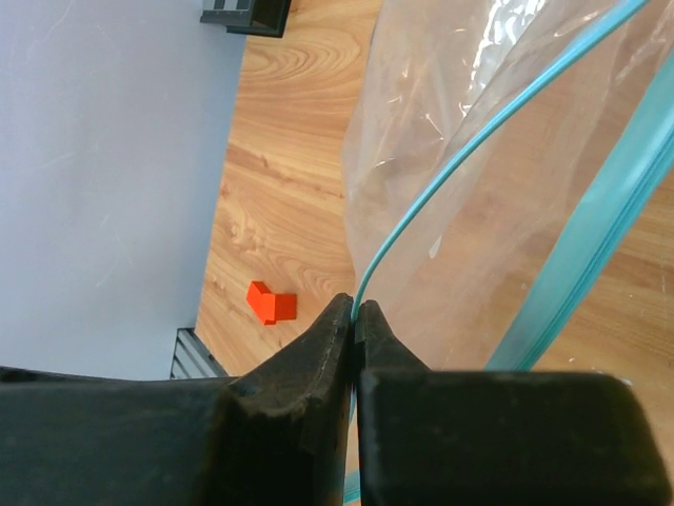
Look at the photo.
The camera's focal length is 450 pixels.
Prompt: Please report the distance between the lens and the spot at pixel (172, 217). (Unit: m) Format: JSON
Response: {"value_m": 0.640}

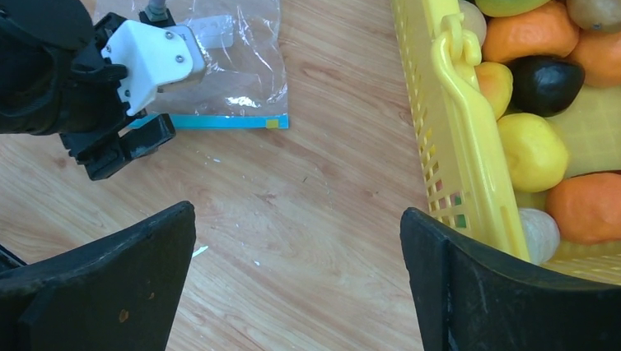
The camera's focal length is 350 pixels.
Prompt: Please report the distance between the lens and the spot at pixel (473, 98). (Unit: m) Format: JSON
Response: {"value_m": 0.140}

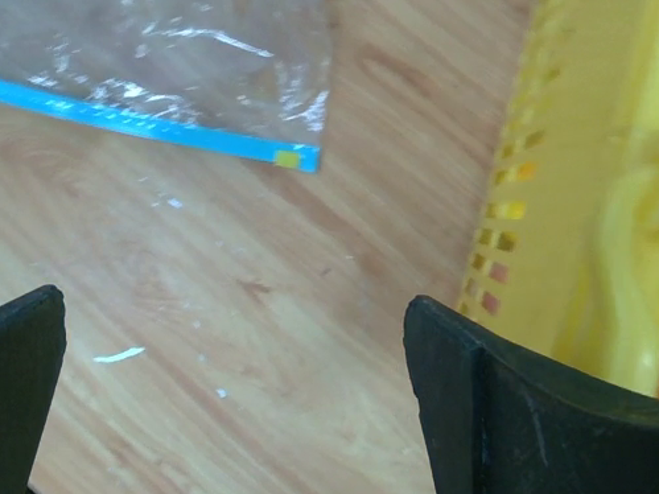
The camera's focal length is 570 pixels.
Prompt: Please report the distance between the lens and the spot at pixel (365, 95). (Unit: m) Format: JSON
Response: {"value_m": 0.355}

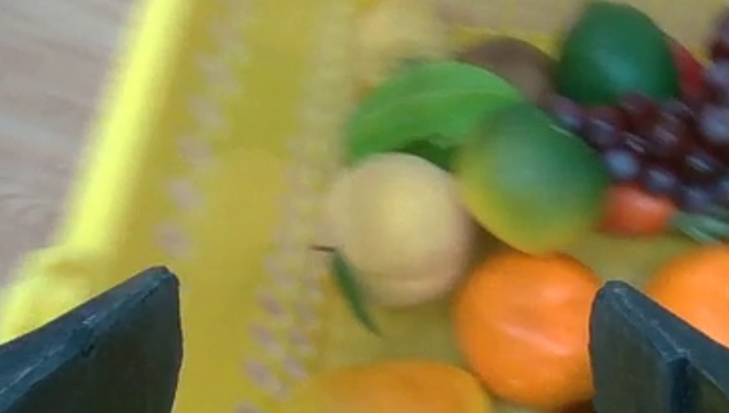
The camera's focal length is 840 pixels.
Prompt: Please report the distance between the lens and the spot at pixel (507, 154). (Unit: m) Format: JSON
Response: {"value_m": 0.369}

